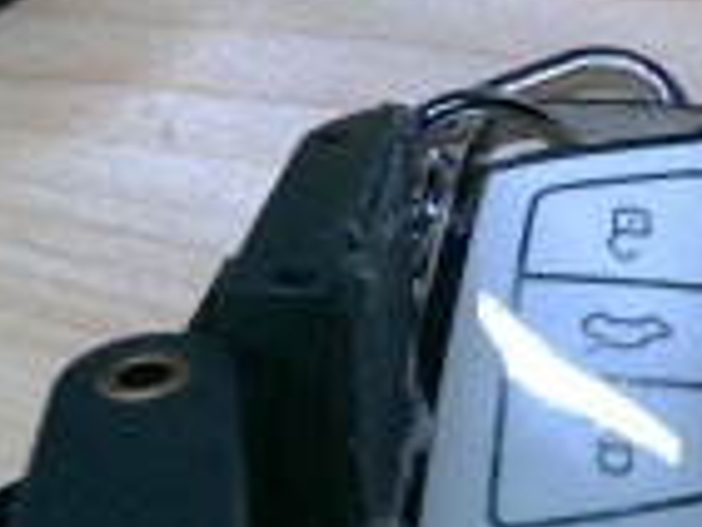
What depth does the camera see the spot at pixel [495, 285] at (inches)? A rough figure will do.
4 in
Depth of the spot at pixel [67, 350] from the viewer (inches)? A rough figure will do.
5 in
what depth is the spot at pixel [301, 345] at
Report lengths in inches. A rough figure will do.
3 in
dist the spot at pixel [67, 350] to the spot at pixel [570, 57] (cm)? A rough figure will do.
7 cm
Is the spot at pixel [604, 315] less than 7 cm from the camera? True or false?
false
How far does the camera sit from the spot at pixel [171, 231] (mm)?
135 mm
